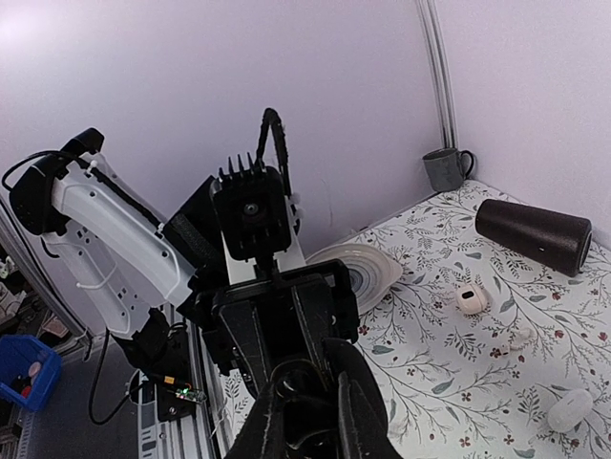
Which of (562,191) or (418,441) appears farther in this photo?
(562,191)

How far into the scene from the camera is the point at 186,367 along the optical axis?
0.51m

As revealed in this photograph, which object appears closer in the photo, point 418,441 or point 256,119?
point 418,441

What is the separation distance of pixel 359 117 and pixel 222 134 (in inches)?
11.40

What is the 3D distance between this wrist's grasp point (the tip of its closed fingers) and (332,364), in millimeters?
24

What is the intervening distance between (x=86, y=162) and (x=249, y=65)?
0.38 meters

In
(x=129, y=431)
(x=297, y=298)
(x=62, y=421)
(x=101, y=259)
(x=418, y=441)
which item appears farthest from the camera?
(x=62, y=421)

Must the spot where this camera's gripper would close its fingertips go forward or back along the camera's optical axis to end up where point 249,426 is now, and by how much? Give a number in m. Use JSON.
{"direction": "back", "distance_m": 0.026}

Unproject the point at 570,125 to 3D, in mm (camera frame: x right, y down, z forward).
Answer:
(461, -177, 420)

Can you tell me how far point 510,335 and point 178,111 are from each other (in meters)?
0.66

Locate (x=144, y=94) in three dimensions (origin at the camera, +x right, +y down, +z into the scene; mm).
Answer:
(-293, -240, 506)

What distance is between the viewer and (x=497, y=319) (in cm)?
41.9

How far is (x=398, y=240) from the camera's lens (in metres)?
0.65

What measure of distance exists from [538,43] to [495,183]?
0.35m

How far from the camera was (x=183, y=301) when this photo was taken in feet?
0.97

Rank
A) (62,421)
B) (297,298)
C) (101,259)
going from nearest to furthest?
(297,298)
(101,259)
(62,421)

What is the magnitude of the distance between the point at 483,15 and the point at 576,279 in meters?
0.51

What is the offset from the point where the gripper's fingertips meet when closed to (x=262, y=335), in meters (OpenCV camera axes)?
(-0.024, 0.003, 0.068)

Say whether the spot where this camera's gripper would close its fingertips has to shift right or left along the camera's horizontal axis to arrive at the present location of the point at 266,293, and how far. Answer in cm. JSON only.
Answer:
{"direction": "left", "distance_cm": 2.4}

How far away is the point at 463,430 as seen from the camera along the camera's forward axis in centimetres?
30.9

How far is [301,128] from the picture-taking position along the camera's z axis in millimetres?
636

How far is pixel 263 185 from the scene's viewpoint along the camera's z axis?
0.497ft

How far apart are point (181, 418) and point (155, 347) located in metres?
0.12

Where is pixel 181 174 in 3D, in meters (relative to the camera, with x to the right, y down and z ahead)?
(-0.240, -0.102, 0.592)

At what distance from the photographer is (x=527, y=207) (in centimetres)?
47.9

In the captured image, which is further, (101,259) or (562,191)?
(562,191)

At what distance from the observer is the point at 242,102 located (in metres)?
0.58
